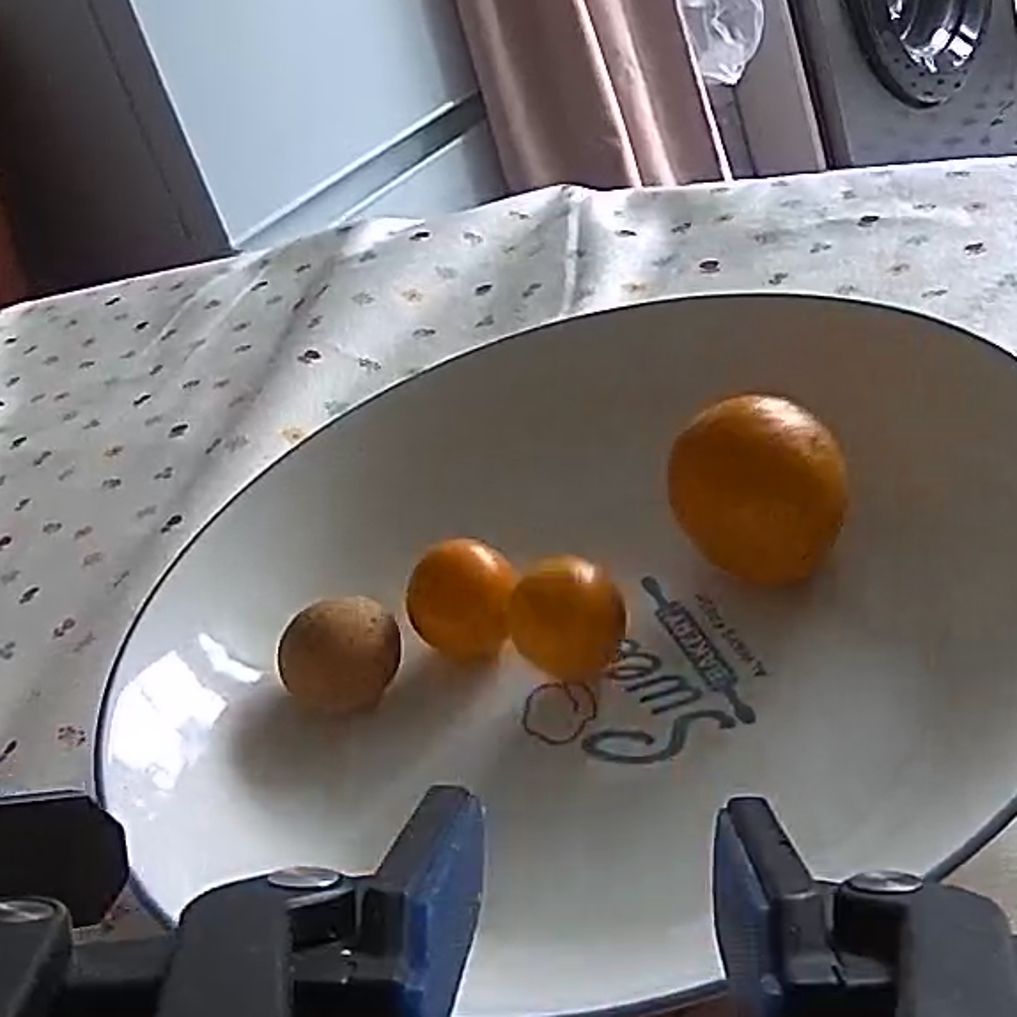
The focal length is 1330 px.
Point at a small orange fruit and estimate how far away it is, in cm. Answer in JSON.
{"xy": [755, 475], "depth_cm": 27.3}
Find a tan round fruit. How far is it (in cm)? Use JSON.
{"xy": [342, 644], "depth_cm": 28.0}
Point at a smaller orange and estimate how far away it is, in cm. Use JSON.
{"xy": [461, 587], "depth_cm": 28.0}
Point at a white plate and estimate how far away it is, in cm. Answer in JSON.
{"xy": [904, 698], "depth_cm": 24.6}
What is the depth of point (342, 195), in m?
1.156
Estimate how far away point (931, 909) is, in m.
0.093
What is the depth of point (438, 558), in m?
0.282
